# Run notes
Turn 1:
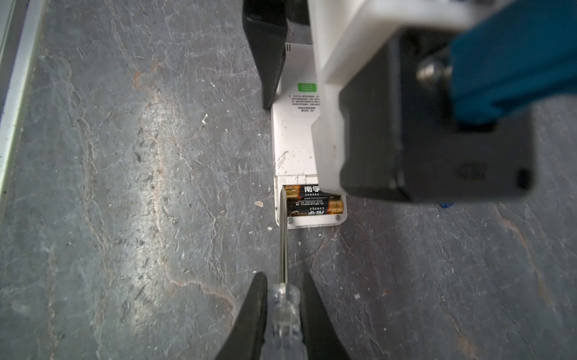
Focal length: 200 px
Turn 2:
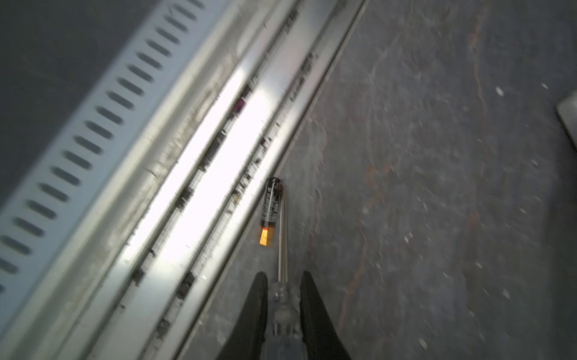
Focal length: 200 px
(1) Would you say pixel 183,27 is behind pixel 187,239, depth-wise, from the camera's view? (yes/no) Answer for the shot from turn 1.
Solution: Yes
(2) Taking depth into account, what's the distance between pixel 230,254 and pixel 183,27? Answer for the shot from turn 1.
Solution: approx 17.6cm
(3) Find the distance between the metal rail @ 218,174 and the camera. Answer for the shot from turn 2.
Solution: 14.4cm, roughly.
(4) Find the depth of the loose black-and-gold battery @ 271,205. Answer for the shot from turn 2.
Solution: The depth is 14.5cm.
